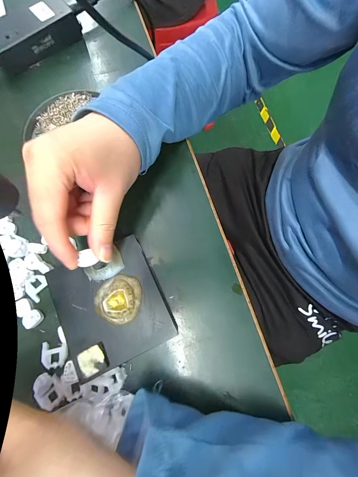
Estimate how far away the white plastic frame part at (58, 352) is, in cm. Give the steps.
Opposite edges: (59, 326), (59, 367)
Real span: about 3.9 cm
Span in the image = 367 - 326 = 41 px
Focal length: about 220 px
Distance = focal length * real span / span in the image = 220 * 3.9 / 41 = 20.9 cm
